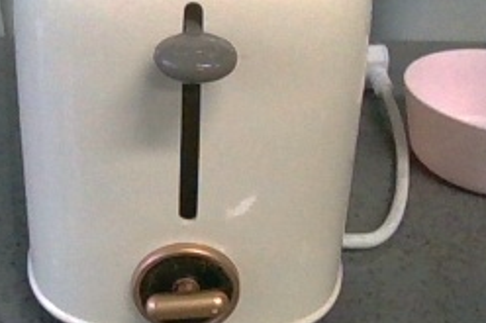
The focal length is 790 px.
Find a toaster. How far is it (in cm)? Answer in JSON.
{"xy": [193, 46], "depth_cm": 22.3}
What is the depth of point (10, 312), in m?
0.336
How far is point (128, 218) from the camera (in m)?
0.271
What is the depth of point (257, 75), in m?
0.245
